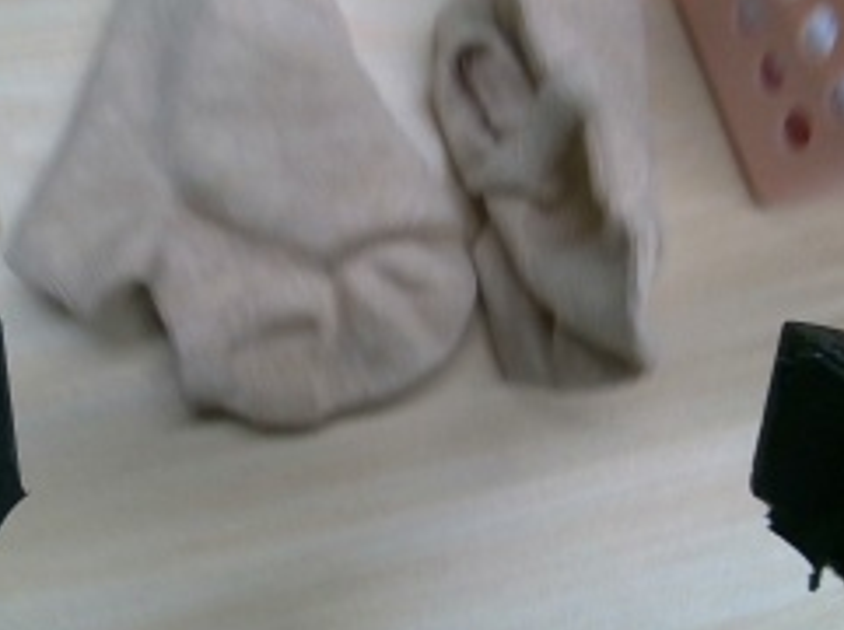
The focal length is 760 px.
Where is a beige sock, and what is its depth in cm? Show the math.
Position in the image: (239, 190)
Endpoints: (88, 83), (472, 307)
Size in pixels = √((472 - 88)² + (307 - 83)²) = 445 px
True size ≈ 10.6 cm
Depth = focal length × true size / size in pixels = 760 × 10.6 / 445 = 18.1 cm
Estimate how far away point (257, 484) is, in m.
0.17
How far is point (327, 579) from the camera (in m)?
0.16
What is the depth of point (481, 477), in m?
0.17
